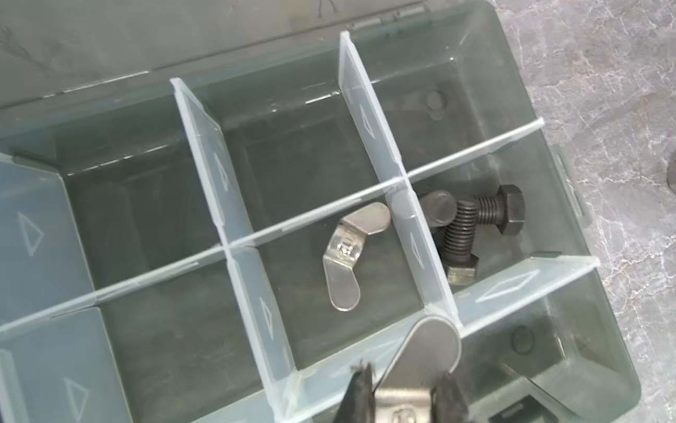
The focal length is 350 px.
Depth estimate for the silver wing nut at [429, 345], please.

103 millimetres

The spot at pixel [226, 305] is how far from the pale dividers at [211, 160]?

73 millimetres

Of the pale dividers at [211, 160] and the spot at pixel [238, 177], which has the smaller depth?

the pale dividers at [211, 160]

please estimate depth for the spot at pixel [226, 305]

192 millimetres

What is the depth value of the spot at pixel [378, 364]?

155 millimetres

